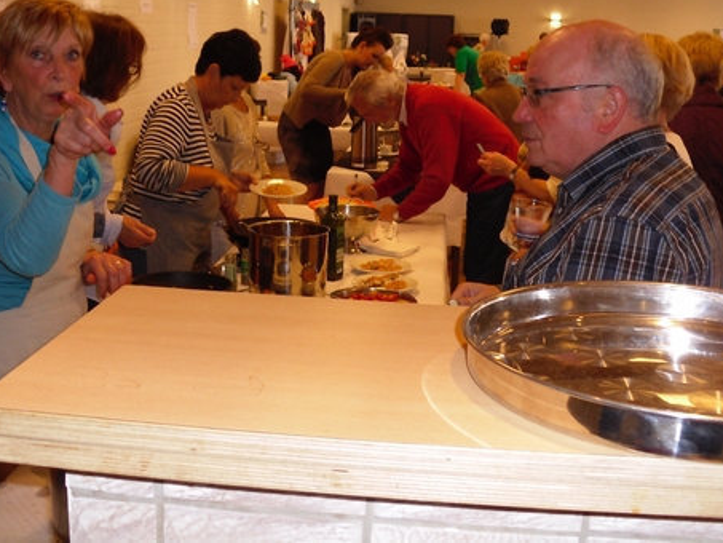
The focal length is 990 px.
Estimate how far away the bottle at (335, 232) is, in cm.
332.1
